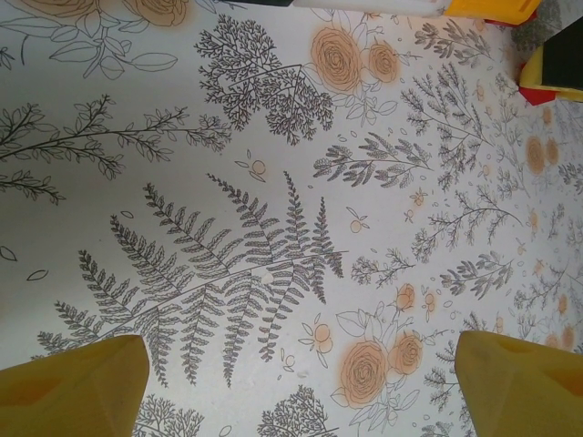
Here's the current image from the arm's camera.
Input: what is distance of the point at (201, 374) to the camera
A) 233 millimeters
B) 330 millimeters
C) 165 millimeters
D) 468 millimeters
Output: C)
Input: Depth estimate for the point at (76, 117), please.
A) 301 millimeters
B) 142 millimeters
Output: B)
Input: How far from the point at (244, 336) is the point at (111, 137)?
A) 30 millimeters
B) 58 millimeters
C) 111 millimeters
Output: C)
